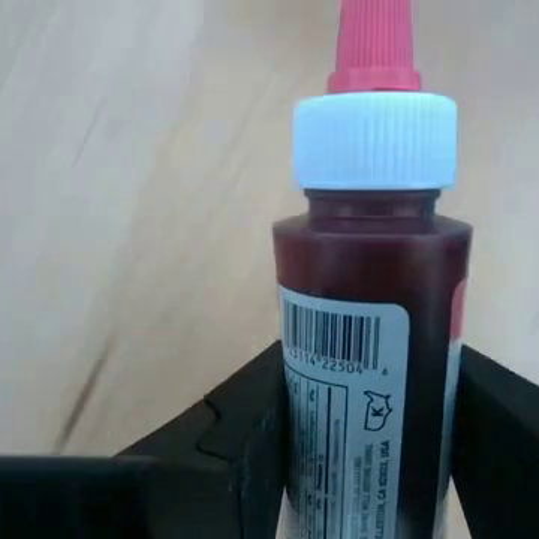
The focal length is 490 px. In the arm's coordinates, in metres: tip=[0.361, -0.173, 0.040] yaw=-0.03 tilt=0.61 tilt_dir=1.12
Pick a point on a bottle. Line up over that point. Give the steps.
Bottle: pixel (370, 253)
Going straight down, the gripper lands at: (349, 359)
Error right in the picture: about -0.010 m (measured in the arm's xy plane; from this camera angle, the point appears right of the landing spot)
Error up in the picture: about 0.014 m
Picture right, in the arm's axes = (cos(yaw), sin(yaw)) = (cos(-0.03), sin(-0.03)) = (1.000, -0.030)
Picture up, in the arm's axes = (-sin(yaw), cos(yaw)) = (0.030, 1.000)
Move = error right * picture right + error up * picture up = -0.010 * (1.000, -0.030) + 0.014 * (0.030, 1.000) = (-0.010, 0.014) m
Goal = tip + move = (0.361, -0.173) + (-0.010, 0.014) = (0.351, -0.159) m
Length of the move = sqrt((-0.010)^2 + 0.014^2) = 0.017 m
Lined up to begin with (within 0.02 m)? 0.017 < 0.02, so yes
